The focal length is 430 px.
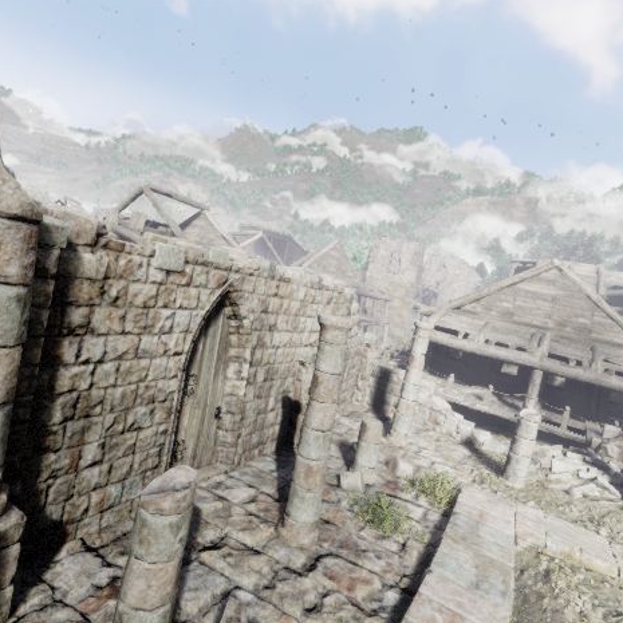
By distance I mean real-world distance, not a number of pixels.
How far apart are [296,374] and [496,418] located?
11380mm

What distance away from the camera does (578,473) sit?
12690 mm

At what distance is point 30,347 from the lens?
5127mm

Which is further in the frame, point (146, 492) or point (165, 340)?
point (165, 340)

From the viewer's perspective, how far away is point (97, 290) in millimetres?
6026

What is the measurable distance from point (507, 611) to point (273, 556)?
3.59m

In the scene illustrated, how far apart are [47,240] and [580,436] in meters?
17.6

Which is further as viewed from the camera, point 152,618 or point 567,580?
point 567,580

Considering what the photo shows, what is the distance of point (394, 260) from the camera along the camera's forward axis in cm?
5681

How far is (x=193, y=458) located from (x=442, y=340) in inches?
483

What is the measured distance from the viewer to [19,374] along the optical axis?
510cm

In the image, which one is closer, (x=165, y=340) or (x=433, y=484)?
(x=165, y=340)

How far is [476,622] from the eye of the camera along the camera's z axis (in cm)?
628

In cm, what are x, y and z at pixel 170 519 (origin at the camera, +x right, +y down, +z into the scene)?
(-143, 210, 452)

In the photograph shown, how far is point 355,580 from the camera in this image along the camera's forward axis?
277 inches

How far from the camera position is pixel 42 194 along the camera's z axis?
20.5 m

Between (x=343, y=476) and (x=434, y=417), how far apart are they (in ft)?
22.4

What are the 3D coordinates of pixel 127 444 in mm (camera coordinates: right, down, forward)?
(-3020, 2167, 7243)

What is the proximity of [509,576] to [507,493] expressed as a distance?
4794mm

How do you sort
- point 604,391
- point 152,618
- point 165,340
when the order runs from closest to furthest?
1. point 152,618
2. point 165,340
3. point 604,391

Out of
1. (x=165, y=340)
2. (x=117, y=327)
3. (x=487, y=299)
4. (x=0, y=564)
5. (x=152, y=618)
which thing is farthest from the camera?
(x=487, y=299)

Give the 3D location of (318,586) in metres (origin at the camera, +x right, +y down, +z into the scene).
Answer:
(0.11, 4.15, 6.78)

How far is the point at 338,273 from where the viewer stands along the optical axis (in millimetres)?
38060
